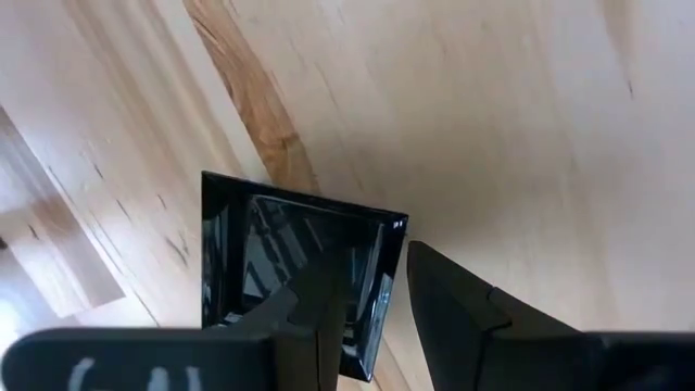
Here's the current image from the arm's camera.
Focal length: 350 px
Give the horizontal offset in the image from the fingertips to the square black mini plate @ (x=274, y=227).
left: 3 centimeters
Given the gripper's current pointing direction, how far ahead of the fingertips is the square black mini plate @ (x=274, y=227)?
1 centimeter
